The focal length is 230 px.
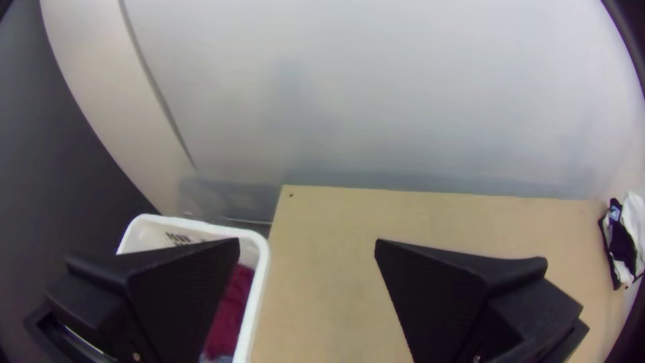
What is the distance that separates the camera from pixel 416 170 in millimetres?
557

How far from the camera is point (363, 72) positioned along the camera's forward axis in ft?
1.32

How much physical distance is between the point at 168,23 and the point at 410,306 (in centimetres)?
60.5

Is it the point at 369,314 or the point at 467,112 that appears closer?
the point at 369,314

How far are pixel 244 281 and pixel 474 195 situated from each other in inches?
21.14

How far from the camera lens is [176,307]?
0.182ft

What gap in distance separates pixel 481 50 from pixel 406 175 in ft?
1.24

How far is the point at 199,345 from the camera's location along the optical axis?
64 mm

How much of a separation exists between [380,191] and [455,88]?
272 mm

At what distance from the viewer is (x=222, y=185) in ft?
2.59

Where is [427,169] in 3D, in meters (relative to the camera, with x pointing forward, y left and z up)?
(0.547, -0.317, 0.042)

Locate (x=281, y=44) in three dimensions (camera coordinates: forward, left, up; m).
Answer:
(0.384, 0.048, 0.273)

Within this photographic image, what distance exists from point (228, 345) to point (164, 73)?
0.65m

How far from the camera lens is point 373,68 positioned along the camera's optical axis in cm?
38.8

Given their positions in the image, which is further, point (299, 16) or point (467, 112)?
point (467, 112)

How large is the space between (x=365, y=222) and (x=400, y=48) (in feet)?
1.09

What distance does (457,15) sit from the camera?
0.26m

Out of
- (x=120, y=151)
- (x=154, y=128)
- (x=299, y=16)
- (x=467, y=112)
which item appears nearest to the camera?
(x=299, y=16)

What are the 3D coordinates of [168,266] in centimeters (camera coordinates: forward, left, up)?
(5.5, 3.9, -2.3)

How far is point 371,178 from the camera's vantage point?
2.016 feet

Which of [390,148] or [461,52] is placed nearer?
[461,52]

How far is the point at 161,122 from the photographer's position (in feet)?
1.97

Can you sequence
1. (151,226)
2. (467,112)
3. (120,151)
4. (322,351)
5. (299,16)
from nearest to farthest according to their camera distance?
(322,351)
(299,16)
(467,112)
(151,226)
(120,151)
